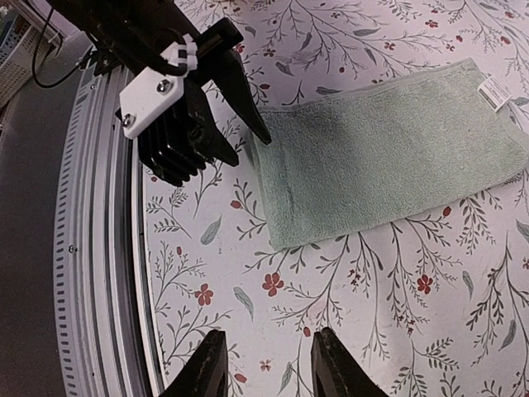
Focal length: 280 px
> When the white label at (497, 94) is dragged toward the photo's centre, which side of it leads, right or left?
Left.
> To set a cup down as far from the white label at (497, 94) as possible, which side of the image should it go on, right or left?
Left.
